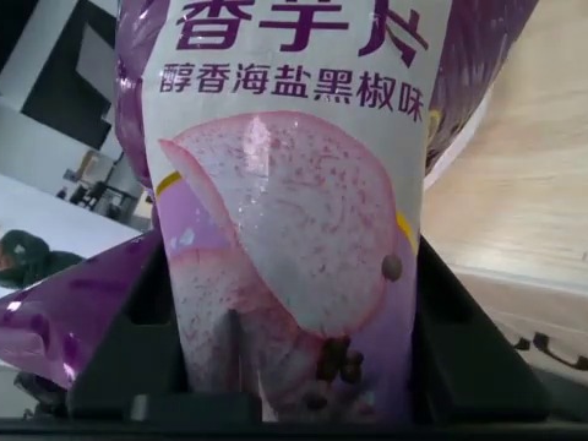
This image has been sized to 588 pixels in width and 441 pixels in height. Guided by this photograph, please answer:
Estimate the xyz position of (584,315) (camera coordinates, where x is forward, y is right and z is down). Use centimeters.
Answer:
(28.5, 19.5, 6.4)

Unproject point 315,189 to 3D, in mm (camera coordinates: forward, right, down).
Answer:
(71, 4, -6)

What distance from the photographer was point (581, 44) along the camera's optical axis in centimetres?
31.6

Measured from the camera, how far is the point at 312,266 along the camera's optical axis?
0.072m

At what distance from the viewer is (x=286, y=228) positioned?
2.79 inches

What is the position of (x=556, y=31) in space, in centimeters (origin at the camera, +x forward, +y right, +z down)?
(33.6, 21.0, -15.2)

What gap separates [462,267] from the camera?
12.49 inches

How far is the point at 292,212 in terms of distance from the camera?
0.071 m

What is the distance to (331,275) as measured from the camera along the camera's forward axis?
0.072 meters

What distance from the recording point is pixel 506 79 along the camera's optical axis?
1.161ft

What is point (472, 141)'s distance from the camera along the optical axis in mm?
353

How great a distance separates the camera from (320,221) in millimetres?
71
